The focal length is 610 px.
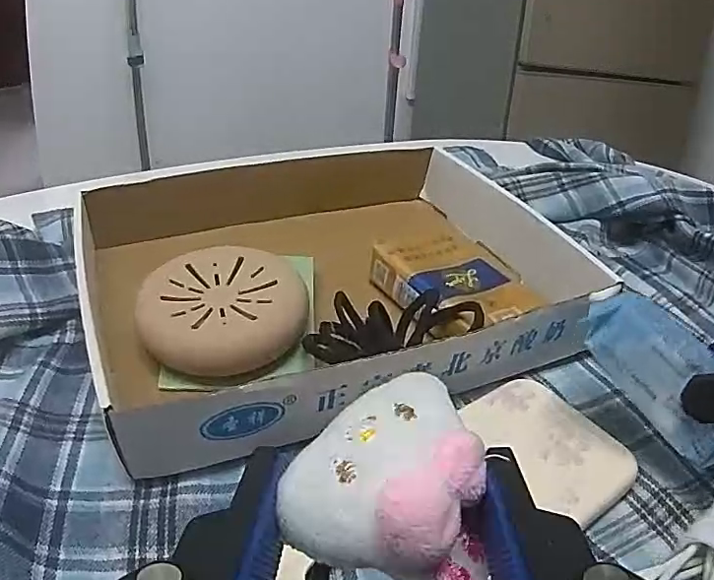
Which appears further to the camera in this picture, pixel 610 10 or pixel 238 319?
pixel 610 10

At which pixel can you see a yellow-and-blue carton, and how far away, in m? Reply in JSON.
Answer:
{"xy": [448, 274], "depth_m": 0.310}

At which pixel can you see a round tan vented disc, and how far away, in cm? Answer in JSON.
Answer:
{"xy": [221, 313], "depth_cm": 26.6}

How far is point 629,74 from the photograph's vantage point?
1120mm

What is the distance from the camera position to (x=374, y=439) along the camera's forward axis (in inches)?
4.33

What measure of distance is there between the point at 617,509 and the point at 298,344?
0.156m

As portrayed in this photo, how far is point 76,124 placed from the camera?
1274 millimetres

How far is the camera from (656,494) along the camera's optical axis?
0.214m

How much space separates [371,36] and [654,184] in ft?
3.824

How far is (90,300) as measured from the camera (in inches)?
9.36

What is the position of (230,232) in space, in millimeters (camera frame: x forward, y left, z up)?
(364, 77, 35)

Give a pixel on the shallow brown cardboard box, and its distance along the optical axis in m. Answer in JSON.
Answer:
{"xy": [294, 415], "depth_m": 0.222}

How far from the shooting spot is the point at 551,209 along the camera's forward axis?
0.421m

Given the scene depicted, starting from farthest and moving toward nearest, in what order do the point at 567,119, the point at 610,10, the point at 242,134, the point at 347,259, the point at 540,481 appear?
the point at 242,134 → the point at 567,119 → the point at 610,10 → the point at 347,259 → the point at 540,481

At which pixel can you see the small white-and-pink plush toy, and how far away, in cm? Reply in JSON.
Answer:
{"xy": [394, 500], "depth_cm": 9.8}

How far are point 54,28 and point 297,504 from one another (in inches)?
54.22

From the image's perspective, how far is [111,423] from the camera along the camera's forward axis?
0.188m

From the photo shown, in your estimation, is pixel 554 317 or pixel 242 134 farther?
pixel 242 134

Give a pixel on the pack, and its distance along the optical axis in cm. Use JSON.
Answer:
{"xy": [640, 343], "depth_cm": 22.4}

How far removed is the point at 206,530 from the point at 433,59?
145.5 cm

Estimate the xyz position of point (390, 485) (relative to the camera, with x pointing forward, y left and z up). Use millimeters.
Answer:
(100, -6, -34)

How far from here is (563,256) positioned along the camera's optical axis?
31.5 cm
